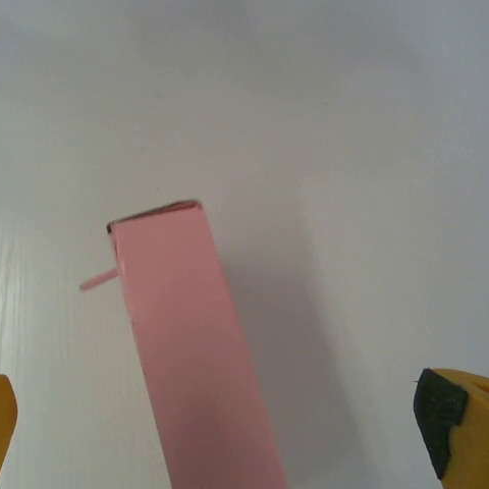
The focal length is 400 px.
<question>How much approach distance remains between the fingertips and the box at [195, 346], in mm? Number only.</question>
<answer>43</answer>
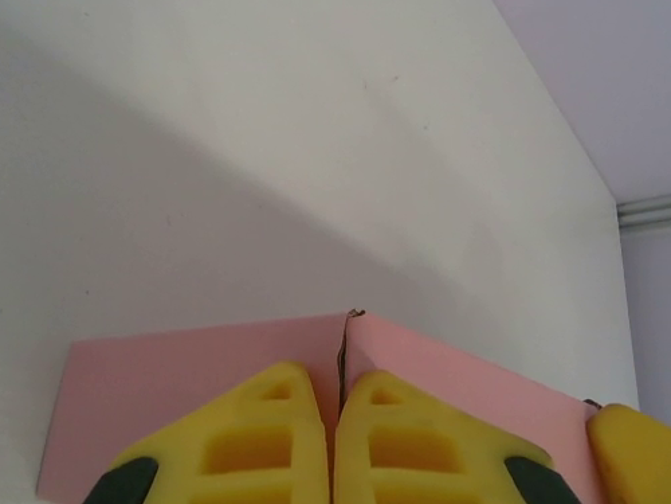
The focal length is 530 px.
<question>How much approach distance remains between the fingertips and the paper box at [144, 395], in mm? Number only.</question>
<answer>18</answer>
